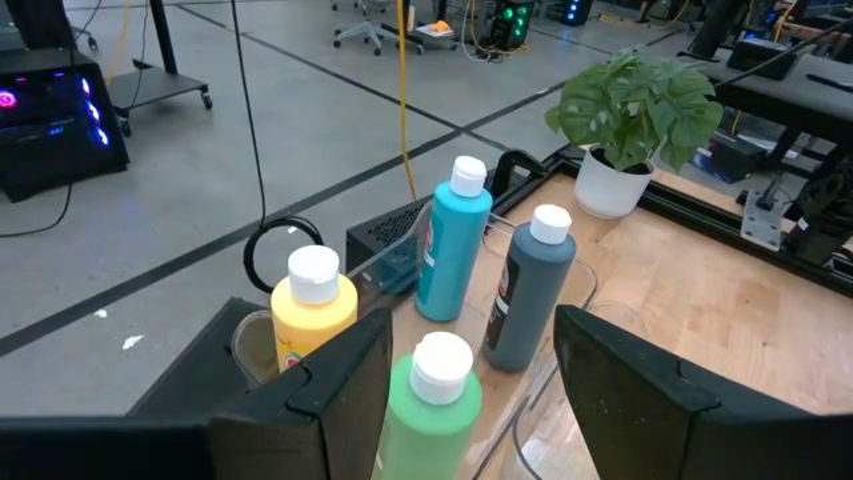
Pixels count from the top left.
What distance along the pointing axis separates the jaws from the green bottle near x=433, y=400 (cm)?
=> 6.9cm more.
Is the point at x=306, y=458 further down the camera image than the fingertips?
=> Yes.
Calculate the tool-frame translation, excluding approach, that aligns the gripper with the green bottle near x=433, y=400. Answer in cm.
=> Move the gripper 0.9cm to the left and 8.3cm down.
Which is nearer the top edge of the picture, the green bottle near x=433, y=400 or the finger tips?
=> The finger tips are closer to the top edge than the green bottle near x=433, y=400.
